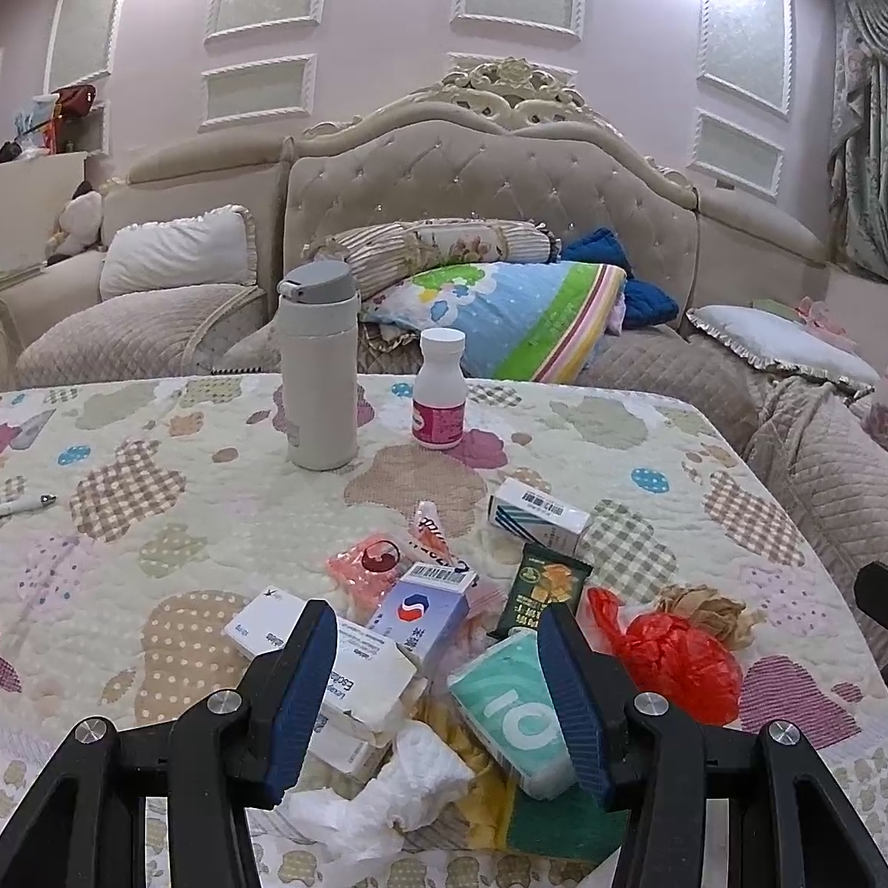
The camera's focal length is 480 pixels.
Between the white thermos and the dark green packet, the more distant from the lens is the white thermos.
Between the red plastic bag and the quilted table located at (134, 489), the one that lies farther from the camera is the quilted table.
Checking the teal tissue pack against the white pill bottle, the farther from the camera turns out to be the white pill bottle.
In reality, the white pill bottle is 1.9 inches wide.
